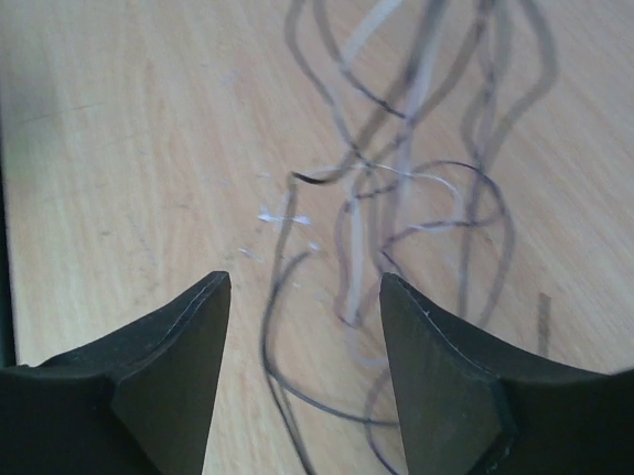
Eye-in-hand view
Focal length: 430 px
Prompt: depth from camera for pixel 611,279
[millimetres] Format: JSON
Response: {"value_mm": 322}

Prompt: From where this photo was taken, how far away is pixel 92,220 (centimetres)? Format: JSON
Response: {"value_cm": 32.6}

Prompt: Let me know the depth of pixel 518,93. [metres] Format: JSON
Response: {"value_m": 0.416}

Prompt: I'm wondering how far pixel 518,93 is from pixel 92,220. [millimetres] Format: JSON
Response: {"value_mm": 399}

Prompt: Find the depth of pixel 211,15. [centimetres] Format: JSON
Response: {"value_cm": 45.2}

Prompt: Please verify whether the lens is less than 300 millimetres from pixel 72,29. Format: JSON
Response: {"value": false}

